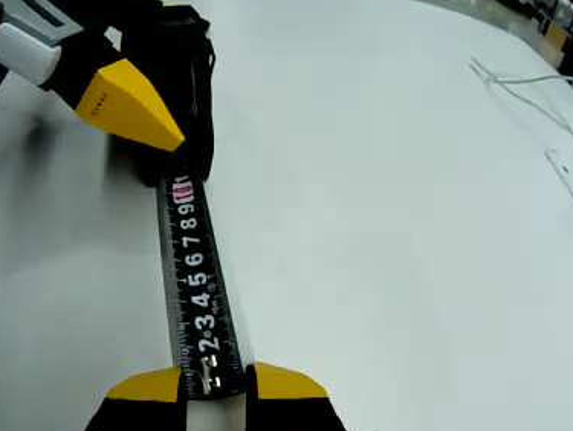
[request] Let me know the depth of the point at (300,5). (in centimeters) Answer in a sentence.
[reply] The camera is separated from the point at (300,5) by 35.5 centimetres.
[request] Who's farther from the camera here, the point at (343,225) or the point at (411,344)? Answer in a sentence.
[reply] Of the point at (343,225) and the point at (411,344), the camera is farther from the point at (343,225).
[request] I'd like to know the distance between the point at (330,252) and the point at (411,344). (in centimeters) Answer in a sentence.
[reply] In the real scene, the point at (330,252) and the point at (411,344) are separated by 6.1 centimetres, point to point.
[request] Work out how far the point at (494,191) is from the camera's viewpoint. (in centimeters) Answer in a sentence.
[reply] The point at (494,191) appears at a camera distance of 19.9 centimetres.
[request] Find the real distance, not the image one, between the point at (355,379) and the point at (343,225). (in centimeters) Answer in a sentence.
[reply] The real-world distance between the point at (355,379) and the point at (343,225) is approximately 7.7 centimetres.
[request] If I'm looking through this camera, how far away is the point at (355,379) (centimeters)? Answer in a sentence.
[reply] The range from the camera to the point at (355,379) is 12.6 centimetres.
